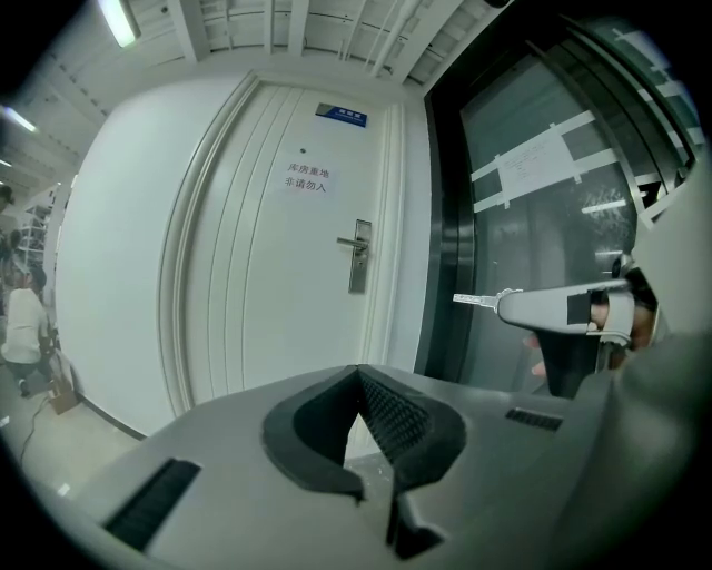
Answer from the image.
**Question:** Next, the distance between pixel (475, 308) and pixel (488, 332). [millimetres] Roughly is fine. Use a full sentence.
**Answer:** Pixel (475, 308) and pixel (488, 332) are 124 mm apart.

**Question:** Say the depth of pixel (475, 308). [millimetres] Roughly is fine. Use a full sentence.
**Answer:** The estimated depth of pixel (475, 308) from the camera is 672 mm.

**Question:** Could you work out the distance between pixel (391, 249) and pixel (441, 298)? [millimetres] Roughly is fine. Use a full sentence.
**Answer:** The direct distance between pixel (391, 249) and pixel (441, 298) works out to 332 mm.

